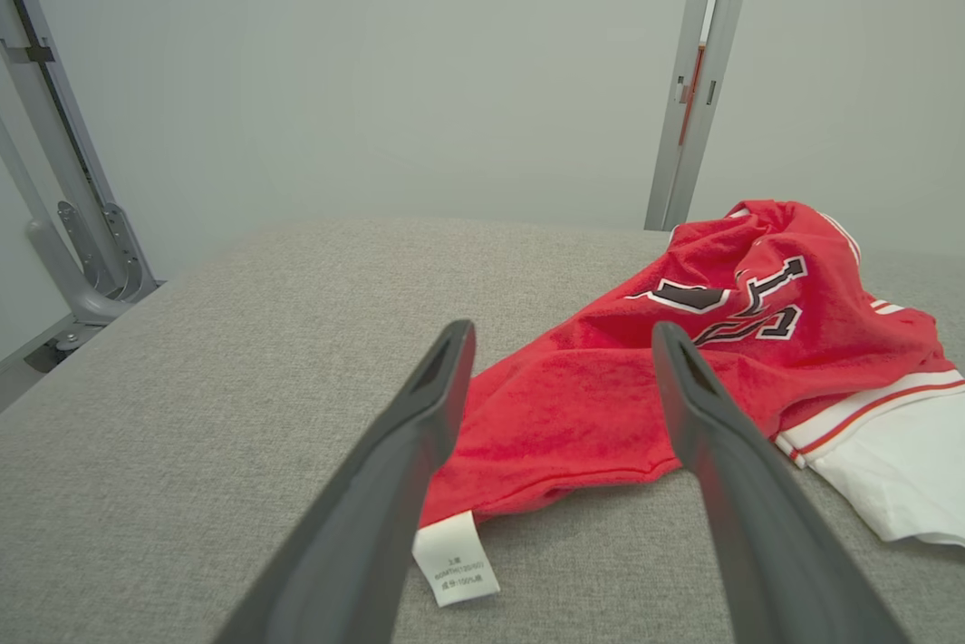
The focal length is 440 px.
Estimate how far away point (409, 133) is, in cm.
72.9
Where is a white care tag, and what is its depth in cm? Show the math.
Location: (454, 557)
Edge pixels: (437, 523), (467, 600)
Size in pixels = √((467 - 437)² + (600 - 523)²) = 83 px
Physical size ≈ 3.3 cm
Distance = focal length · physical size / size in pixels = 440 · 3.3 / 83 = 17.5 cm
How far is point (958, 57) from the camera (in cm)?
65.2
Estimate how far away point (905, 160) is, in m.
0.739
